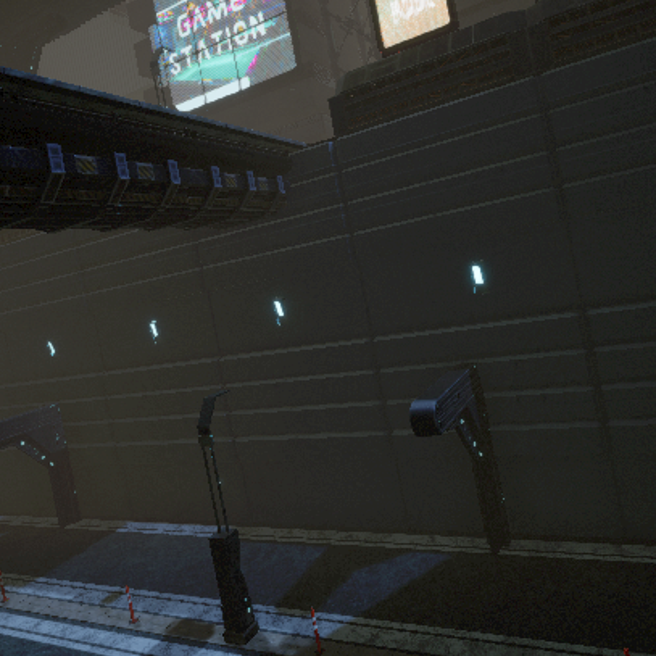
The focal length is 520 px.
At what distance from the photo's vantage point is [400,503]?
16.1 metres

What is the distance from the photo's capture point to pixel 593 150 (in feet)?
36.9

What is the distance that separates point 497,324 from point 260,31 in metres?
22.8

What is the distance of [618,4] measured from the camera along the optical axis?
10837 mm

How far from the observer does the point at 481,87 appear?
504 inches

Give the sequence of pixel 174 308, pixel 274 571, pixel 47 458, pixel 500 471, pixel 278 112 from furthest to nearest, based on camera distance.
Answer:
pixel 278 112, pixel 47 458, pixel 174 308, pixel 274 571, pixel 500 471

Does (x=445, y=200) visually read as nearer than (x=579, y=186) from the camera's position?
No

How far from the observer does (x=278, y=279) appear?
55.5ft

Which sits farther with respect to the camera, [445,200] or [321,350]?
[321,350]

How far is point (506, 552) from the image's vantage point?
13.8 meters

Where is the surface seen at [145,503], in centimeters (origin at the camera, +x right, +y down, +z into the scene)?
(-685, 662, 2205)

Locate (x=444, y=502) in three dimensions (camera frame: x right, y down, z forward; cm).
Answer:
(347, 496, 1534)

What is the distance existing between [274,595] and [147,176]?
11.1 metres

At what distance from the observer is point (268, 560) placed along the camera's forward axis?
1666cm

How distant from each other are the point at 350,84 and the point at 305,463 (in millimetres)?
12079

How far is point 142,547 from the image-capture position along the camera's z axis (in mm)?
19790

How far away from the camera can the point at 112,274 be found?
67.4ft

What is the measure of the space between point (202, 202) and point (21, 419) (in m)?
14.1

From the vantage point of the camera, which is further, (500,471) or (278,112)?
(278,112)

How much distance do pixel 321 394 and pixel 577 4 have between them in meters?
12.9

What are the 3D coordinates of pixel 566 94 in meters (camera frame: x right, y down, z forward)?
(5.78, -5.67, 11.30)

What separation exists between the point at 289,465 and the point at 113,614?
19.5ft

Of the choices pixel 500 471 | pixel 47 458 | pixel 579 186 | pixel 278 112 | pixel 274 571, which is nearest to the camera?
pixel 579 186
